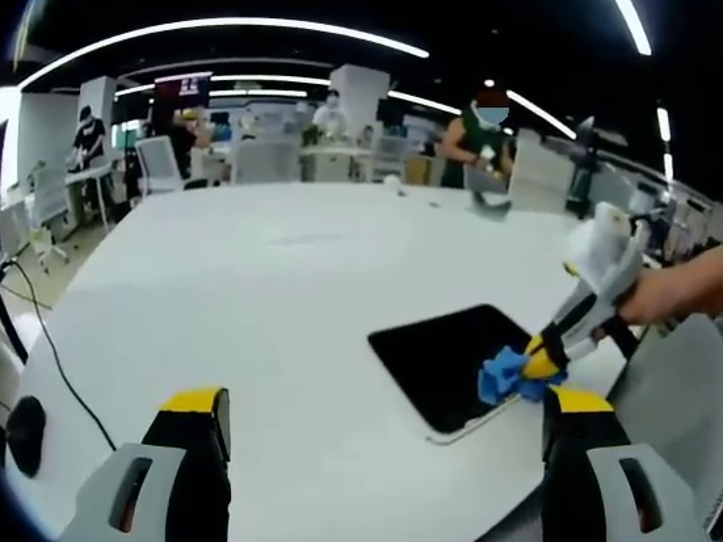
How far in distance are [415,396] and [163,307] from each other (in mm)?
356

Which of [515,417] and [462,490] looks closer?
[462,490]

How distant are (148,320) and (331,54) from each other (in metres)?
5.729

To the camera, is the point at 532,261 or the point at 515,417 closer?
the point at 515,417

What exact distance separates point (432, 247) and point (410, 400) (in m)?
0.438

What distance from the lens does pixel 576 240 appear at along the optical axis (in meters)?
0.197

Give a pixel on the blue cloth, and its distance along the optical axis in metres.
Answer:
(505, 377), 0.255 metres

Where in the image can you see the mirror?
[449, 357]

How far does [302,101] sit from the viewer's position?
16.455 feet

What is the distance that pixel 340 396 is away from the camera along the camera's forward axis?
9.94 inches

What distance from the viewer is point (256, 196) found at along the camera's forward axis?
0.903 meters

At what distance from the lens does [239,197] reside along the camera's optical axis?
875 millimetres

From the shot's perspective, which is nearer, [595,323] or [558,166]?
[595,323]

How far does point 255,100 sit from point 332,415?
20.329 ft

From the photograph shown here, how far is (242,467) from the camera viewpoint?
16.9 centimetres

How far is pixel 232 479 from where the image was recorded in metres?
0.157

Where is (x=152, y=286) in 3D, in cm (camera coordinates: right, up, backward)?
(-34.8, -2.7, -36.7)

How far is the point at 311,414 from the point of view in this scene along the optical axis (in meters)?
0.231

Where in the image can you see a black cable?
(55, 352)

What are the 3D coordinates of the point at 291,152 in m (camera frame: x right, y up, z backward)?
(-0.557, 0.923, -2.008)
